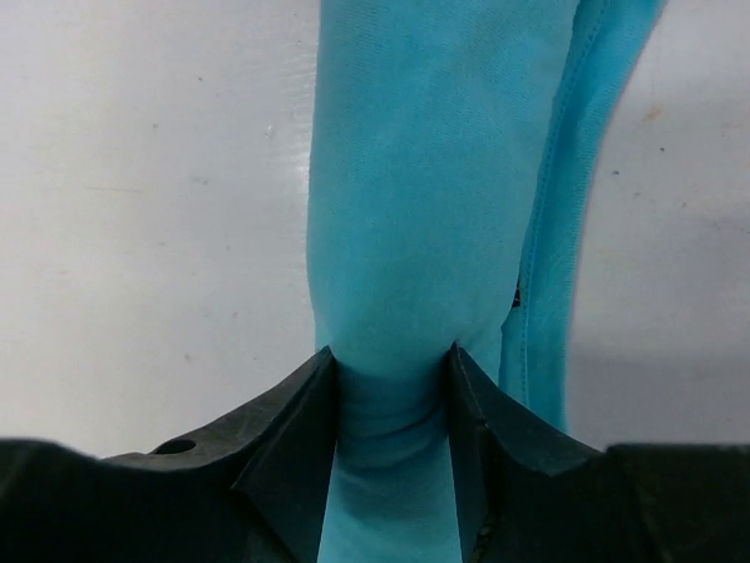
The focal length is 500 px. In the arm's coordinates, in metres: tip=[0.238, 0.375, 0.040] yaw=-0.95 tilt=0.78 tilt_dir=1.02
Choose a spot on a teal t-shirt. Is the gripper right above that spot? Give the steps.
Teal t-shirt: at (414, 188)
Where the gripper would land: (393, 359)
Offset right in the image ~ 0.013 m
Offset up in the image ~ 0.050 m
Image right, in the arm's axes = (cos(yaw), sin(yaw)) = (cos(-0.95), sin(-0.95)) = (0.582, -0.813)
Image up, in the arm's axes = (-sin(yaw), cos(yaw)) = (0.813, 0.582)
Move = offset right * image right + offset up * image up = 0.013 * (0.582, -0.813) + 0.050 * (0.813, 0.582) = (0.048, 0.019) m
Target = tip + move = (0.238, 0.375) + (0.048, 0.019) = (0.286, 0.394) m
Length of the move = sqrt(0.048**2 + 0.019**2) = 0.052 m
Lined up (within 0.02 m)? 0.052 >= 0.02, so no
